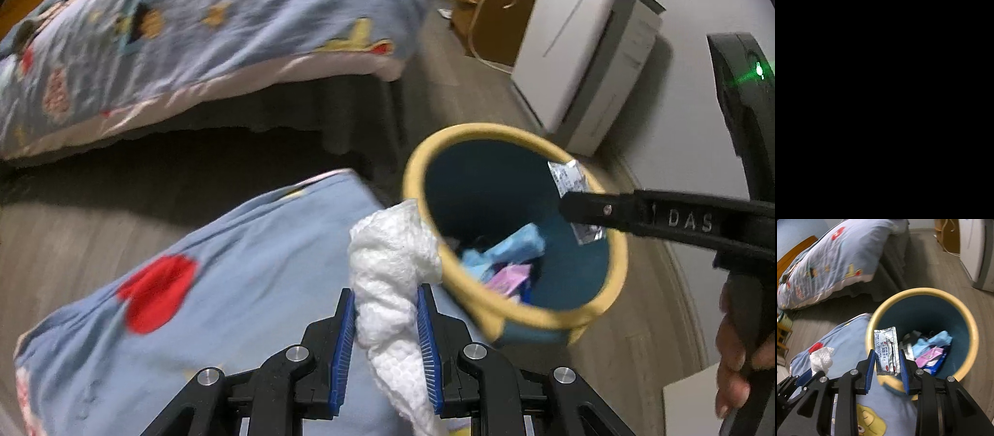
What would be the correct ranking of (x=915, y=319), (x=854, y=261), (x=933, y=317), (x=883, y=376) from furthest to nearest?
1. (x=915, y=319)
2. (x=933, y=317)
3. (x=854, y=261)
4. (x=883, y=376)

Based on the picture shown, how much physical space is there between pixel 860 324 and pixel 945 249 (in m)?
1.23

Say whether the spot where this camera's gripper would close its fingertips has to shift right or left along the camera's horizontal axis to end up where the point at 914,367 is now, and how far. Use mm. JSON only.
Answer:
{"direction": "right", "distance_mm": 23}

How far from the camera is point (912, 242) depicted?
3.686ft

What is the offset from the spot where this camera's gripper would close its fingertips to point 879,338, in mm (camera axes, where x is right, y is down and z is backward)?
(-10, -23, -1)

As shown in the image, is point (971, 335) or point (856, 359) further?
point (856, 359)

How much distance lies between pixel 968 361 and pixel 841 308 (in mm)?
830

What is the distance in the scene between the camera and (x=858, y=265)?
22.9 cm

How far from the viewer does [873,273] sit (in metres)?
0.26

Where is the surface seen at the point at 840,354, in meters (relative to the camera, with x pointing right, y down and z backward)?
(-0.134, 0.081, -0.277)

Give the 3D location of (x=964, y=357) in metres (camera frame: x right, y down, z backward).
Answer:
(0.170, 0.064, -0.165)

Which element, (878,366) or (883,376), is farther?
(883,376)

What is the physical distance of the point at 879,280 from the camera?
15.51 inches

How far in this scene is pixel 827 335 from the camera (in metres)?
0.33

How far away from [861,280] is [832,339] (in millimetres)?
210

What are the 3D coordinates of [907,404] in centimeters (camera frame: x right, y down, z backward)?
(5.8, 20.3, -21.1)

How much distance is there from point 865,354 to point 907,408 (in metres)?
0.18

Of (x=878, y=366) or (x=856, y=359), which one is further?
(x=856, y=359)

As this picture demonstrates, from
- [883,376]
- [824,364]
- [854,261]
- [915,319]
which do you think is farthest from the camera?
[915,319]

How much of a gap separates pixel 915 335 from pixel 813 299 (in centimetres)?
71.4

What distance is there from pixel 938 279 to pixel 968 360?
65.9 cm

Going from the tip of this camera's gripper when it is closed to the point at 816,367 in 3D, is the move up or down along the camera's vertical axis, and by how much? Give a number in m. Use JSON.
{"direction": "down", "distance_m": 0.032}

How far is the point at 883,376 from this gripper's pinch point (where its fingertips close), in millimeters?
80

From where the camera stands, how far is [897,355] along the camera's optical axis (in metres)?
0.12

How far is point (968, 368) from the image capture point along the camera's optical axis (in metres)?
0.14

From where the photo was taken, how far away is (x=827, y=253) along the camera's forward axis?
309 millimetres

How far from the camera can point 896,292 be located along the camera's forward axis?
44.9 cm
